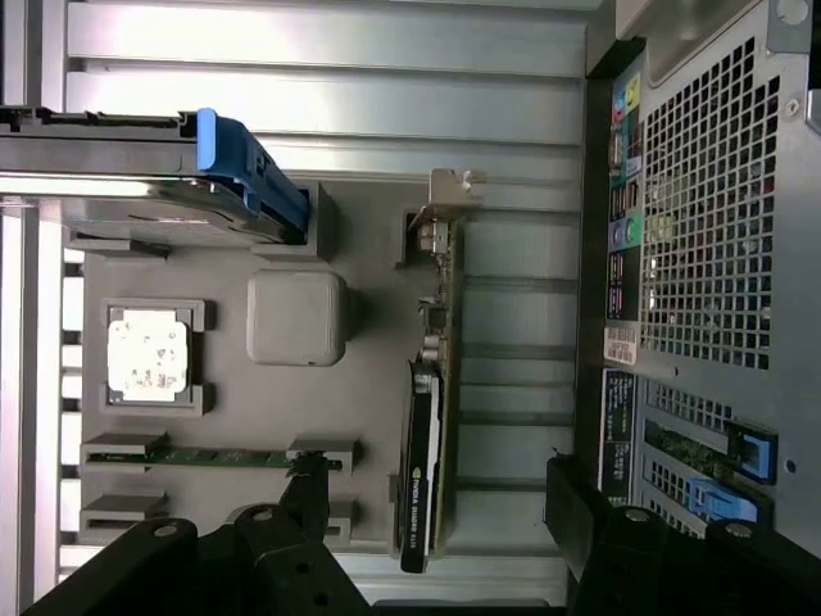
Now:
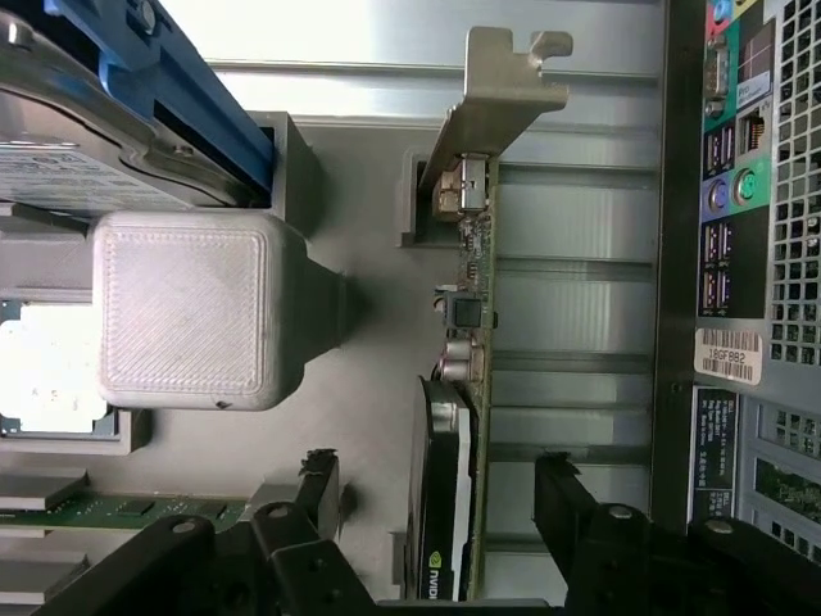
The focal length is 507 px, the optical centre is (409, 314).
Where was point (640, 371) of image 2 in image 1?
[567, 358]
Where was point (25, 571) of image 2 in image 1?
[124, 501]
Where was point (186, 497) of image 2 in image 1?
[241, 449]
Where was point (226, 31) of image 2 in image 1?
[267, 109]
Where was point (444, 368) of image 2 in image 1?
[423, 353]
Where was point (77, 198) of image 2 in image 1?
[175, 238]
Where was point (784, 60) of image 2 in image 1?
[648, 151]
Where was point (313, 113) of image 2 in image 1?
[330, 169]
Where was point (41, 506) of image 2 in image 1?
[142, 451]
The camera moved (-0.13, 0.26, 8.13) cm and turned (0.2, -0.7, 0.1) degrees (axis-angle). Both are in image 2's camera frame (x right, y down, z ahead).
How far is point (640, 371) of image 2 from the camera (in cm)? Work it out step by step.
Match in image 1: (567, 358)
Lens distortion: small
With the camera's turn undone = (567, 358) rotated by (-0.2, 0.7, -0.1) degrees = (574, 360)
Shift in x = 574 - 640 = -66 px
Pixels from centre = 574 - 409 = 165 px
Depth = (focal length * move right - pixels from centre * move ahead) / shift = (507 * (-0.13) - 165 * 8.13) / (-66) = (-65.91 - 1341.45) / (-66) = -1407.36 / (-66) = 21.3 cm
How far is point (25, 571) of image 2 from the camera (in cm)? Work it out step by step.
Match in image 1: (124, 501)
Lens distortion: small
With the camera's turn undone = (124, 501) rotated by (-0.2, 0.7, -0.1) degrees = (132, 502)
Shift in x = 132 - 25 = 107 px
Pixels from centre = 132 - 409 = -277 px
Depth = (focal length * move right - pixels from centre * move ahead) / shift = (507 * (-0.13) - (-277) * 8.13) / 107 = (-65.91 - (-2252.01)) / 107 = 2186.1 / 107 = 20.4 cm
